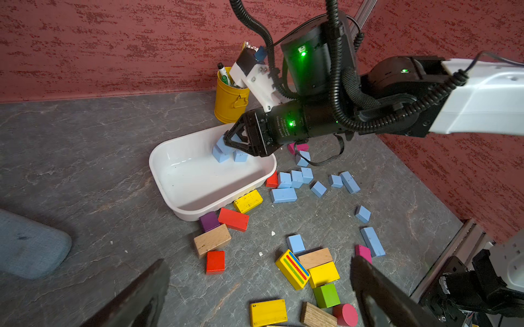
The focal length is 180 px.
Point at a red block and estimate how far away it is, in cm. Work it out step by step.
Position in the image: (235, 219)
Edge pixels: (219, 215), (247, 224)
Size in pixels = √((247 − 219)² + (224 − 215)²) = 29 px
Real size ≈ 6.0 cm
Depth = focal length × real size ÷ size in pixels = 180 × 6.0 ÷ 29 = 37.2 cm
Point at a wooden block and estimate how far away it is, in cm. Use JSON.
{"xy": [213, 240], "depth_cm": 32.6}
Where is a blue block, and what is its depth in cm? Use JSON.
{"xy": [370, 236], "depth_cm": 43.7}
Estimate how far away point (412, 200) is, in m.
0.57
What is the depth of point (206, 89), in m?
0.61
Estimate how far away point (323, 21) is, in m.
0.18
